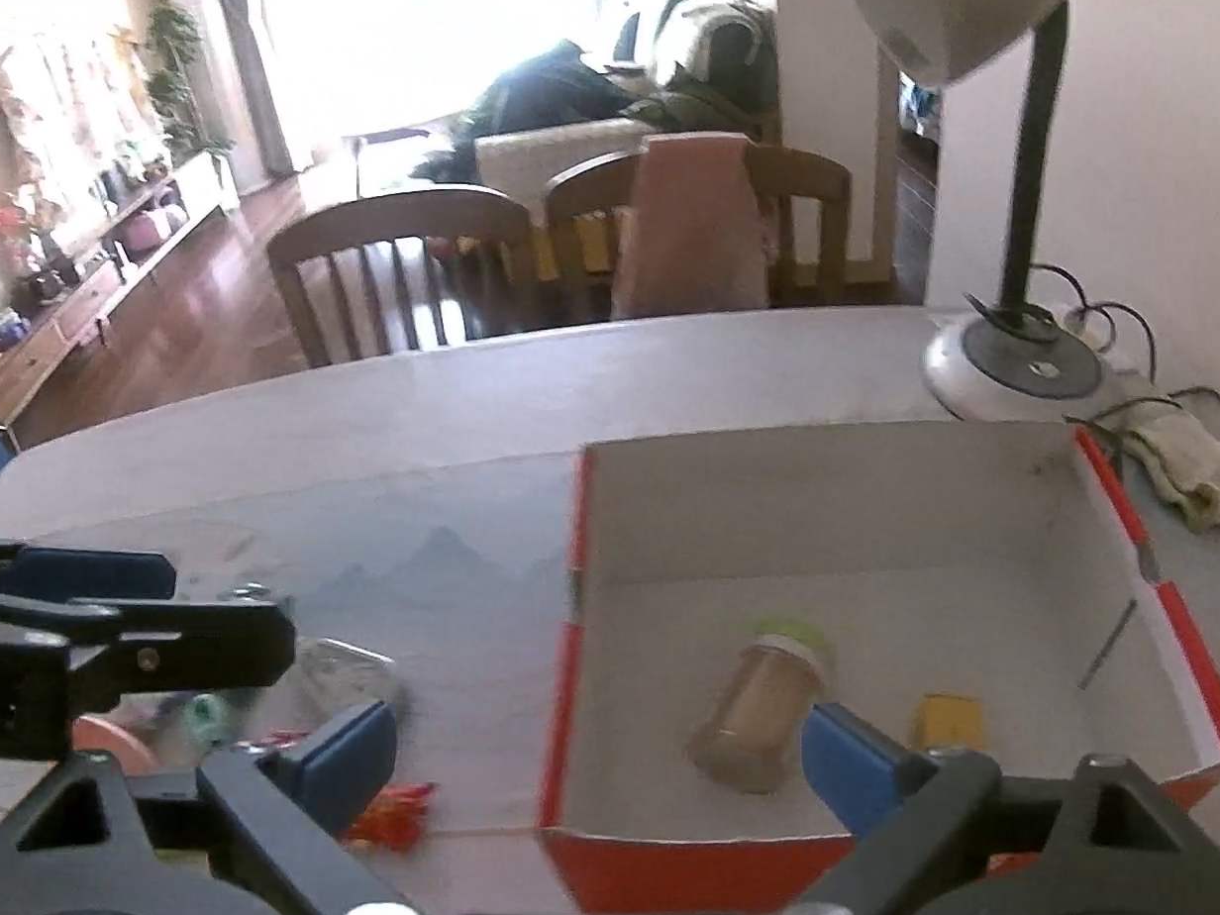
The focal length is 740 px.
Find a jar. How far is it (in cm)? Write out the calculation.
Pixel: (762, 701)
Edges: (729, 787), (792, 633)
Apparent size = sqrt((792 - 729)**2 + (787 - 633)**2) = 166 px
Real size ~ 7.8 cm
Distance from the camera = focal length * real size / apparent size = 740 * 7.8 / 166 = 34.8 cm
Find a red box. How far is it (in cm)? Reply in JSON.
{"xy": [668, 864], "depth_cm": 23.3}
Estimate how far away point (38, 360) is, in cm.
219.9
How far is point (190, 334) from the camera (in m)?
2.69
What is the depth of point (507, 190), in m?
1.73
